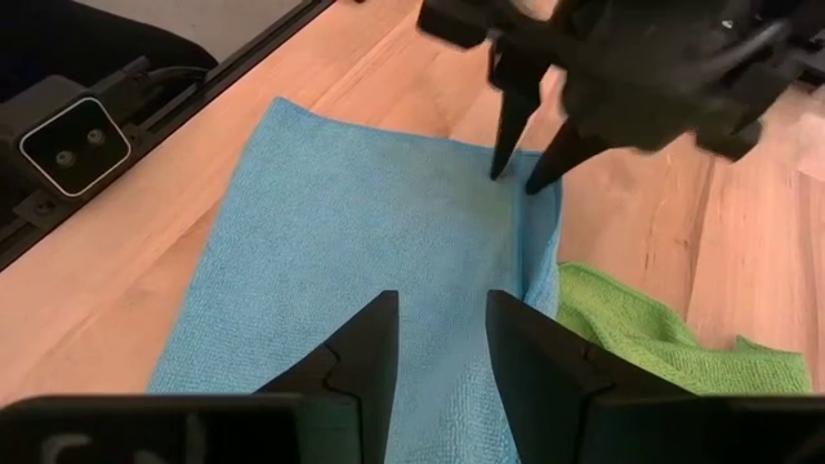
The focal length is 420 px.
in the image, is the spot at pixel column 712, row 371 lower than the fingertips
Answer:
Yes.
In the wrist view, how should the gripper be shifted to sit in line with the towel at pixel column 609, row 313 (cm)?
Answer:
Go 10.4 cm to the right and 7.1 cm down.
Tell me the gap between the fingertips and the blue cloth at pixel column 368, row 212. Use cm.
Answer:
The gap is 15.3 cm.
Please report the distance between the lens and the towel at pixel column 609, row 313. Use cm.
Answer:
Its depth is about 23.8 cm.
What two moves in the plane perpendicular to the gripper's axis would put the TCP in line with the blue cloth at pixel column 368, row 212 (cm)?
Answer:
Aligning the claw with the blue cloth at pixel column 368, row 212 in gripper coordinates takes 3.6 cm to the left and 2.1 cm down.
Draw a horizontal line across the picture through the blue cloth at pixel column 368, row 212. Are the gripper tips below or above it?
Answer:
The gripper tips appear below the blue cloth at pixel column 368, row 212 in the picture.
